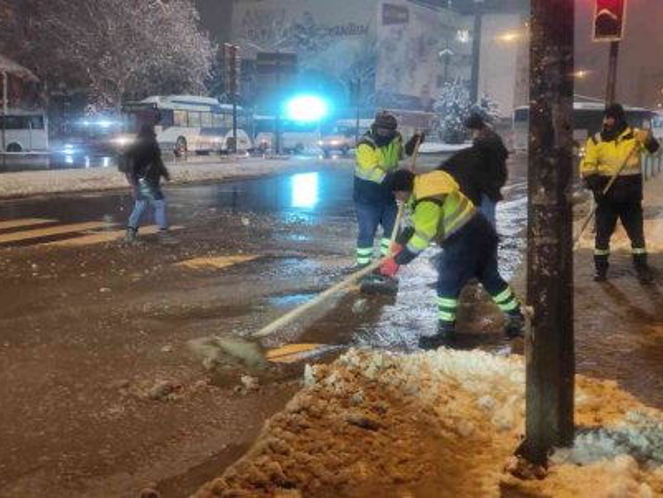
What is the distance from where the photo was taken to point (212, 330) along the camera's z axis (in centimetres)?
655

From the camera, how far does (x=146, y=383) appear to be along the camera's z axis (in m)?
5.21

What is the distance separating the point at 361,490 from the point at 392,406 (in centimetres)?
99

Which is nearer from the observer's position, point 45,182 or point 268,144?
point 45,182

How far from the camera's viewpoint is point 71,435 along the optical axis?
4374 mm

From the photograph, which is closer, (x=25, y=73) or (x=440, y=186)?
(x=440, y=186)

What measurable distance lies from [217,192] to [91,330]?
44.6 ft

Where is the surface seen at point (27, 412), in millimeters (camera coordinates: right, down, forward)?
(-1687, 908, 4688)

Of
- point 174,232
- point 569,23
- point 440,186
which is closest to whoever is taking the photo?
point 569,23

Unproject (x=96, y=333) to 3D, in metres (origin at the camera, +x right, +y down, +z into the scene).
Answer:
(-1.77, 0.64, 6.38)

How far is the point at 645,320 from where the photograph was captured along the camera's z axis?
7.02 metres

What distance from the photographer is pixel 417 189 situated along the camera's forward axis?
584cm

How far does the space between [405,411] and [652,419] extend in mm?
1274

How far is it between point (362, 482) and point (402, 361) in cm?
155

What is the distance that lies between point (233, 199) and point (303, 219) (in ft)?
13.4

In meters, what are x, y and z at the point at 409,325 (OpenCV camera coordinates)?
(0.63, 0.61, 6.81)

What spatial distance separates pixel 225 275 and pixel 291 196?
10474 millimetres

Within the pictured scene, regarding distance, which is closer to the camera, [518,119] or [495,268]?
[495,268]

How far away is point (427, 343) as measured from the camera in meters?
6.11

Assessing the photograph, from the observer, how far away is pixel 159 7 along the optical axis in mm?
48237

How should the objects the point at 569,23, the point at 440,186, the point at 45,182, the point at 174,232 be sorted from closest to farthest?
1. the point at 569,23
2. the point at 440,186
3. the point at 174,232
4. the point at 45,182

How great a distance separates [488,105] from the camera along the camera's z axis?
214ft

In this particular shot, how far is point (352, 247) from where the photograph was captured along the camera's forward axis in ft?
36.2
